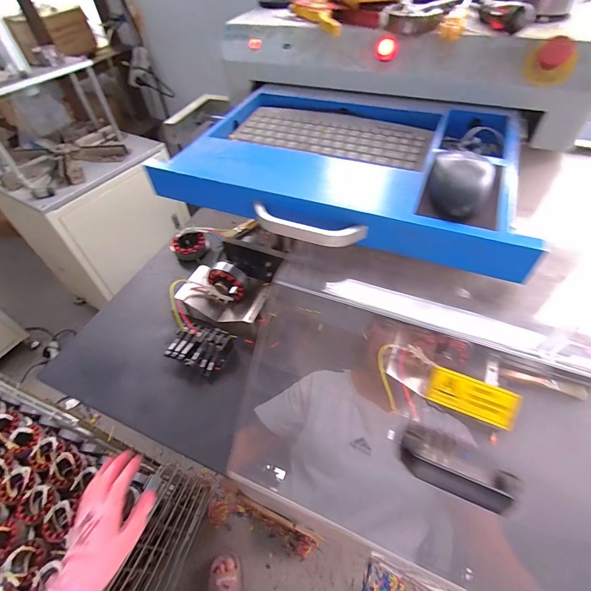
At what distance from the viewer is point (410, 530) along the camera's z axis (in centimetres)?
59.6

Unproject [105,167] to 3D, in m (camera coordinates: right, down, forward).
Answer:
(-0.733, -0.495, 1.302)

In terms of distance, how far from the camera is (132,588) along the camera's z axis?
813 mm

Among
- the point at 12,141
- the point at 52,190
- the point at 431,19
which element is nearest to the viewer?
the point at 431,19

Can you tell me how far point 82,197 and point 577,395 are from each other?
150.1 cm

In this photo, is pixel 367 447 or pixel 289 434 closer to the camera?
pixel 367 447

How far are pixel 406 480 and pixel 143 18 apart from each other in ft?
6.479

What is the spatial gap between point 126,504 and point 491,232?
559 mm

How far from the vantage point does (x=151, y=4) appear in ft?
4.787

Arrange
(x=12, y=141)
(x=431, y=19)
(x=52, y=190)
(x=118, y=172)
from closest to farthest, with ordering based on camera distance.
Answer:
1. (x=431, y=19)
2. (x=52, y=190)
3. (x=118, y=172)
4. (x=12, y=141)

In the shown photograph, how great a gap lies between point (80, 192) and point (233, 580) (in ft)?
4.469

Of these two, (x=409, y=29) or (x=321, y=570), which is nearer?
(x=409, y=29)

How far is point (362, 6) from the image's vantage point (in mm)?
522

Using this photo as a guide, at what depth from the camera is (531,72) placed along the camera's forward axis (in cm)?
45.3

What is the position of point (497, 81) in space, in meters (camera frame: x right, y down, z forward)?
(0.285, -0.301, 0.476)

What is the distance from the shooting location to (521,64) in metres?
0.455

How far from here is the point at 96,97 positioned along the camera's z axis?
4.437ft

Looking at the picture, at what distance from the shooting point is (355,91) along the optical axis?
552 millimetres

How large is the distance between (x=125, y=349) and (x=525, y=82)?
2.758ft

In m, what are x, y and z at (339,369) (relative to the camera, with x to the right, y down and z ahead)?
(0.110, 0.184, 0.835)

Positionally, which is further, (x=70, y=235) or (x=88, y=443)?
(x=70, y=235)

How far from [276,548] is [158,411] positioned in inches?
31.12

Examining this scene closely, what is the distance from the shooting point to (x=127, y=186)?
1.374m
